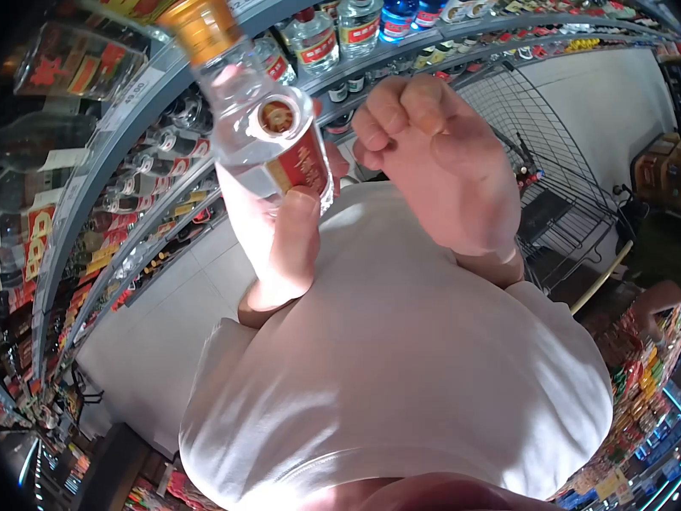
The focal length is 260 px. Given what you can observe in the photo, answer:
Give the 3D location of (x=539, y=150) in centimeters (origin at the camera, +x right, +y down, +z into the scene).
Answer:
(79.5, -42.9, 76.6)

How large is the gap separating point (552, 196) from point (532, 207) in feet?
0.345

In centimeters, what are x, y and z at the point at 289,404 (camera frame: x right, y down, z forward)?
(-4.2, 11.9, 18.3)

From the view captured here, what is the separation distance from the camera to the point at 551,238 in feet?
2.233

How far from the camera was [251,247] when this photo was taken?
0.584 feet

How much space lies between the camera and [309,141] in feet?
0.383

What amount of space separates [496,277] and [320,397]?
241 mm

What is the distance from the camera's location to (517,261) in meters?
0.290

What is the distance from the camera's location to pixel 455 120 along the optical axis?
126 mm

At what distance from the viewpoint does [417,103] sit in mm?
109

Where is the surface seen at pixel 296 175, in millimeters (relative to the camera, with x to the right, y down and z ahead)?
(-22, -39, 123)

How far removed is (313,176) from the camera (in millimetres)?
136

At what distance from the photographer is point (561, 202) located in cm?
72.2

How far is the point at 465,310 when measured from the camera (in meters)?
0.222
